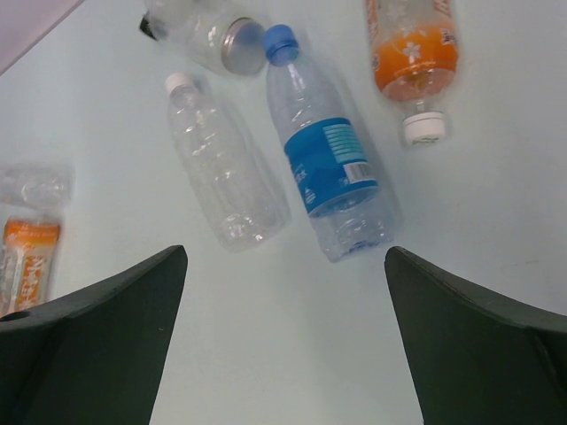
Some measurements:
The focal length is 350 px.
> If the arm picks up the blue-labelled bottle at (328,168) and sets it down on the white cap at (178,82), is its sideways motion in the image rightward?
no
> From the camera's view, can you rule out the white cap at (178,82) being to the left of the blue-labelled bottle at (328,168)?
no
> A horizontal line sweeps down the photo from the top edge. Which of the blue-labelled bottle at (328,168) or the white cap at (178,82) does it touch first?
the white cap
